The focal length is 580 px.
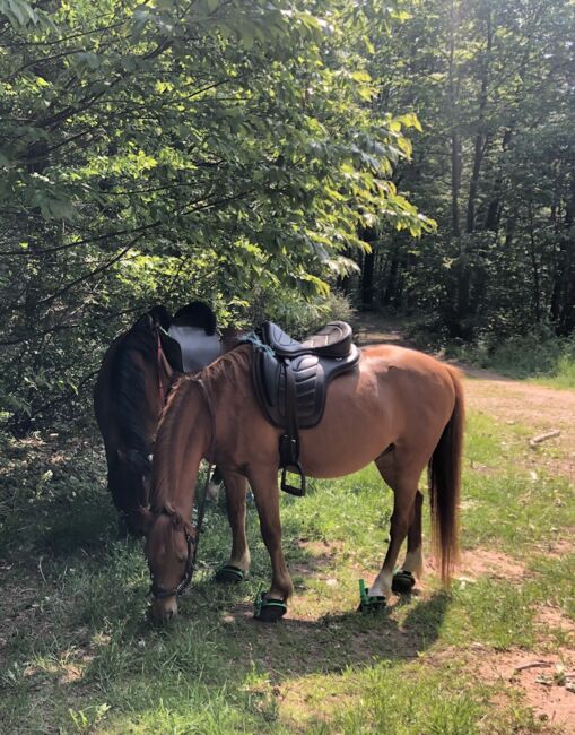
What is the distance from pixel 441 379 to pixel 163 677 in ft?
7.44

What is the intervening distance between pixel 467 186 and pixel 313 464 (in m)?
22.1

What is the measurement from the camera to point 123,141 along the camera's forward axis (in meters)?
3.41

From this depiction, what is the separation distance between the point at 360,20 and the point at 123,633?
3748 millimetres

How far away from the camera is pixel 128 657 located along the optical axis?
264 cm

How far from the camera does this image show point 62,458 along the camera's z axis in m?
5.24

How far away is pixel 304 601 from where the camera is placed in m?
3.45

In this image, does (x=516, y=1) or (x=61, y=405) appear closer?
(x=61, y=405)

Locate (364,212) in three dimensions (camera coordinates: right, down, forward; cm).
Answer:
(56, -113, 418)

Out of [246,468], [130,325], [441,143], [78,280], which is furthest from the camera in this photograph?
[441,143]

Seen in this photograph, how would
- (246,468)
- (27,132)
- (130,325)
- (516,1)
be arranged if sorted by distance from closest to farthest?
1. (27,132)
2. (246,468)
3. (130,325)
4. (516,1)

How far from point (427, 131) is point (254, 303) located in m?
15.9

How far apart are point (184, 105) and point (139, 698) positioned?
2.70 metres

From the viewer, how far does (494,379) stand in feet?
42.5

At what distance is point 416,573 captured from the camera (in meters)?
3.74

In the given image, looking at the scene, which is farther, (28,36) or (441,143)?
(441,143)

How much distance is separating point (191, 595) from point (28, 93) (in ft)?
9.41

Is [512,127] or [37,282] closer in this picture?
[37,282]

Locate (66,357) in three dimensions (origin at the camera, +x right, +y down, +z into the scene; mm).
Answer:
(-1835, -80, 4773)

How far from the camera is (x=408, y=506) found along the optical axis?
355 cm

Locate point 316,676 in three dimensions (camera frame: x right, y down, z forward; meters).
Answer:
(0.14, 1.44, 2.69)

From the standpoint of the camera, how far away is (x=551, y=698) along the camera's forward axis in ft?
8.43

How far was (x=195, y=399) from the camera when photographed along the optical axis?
2.96 meters
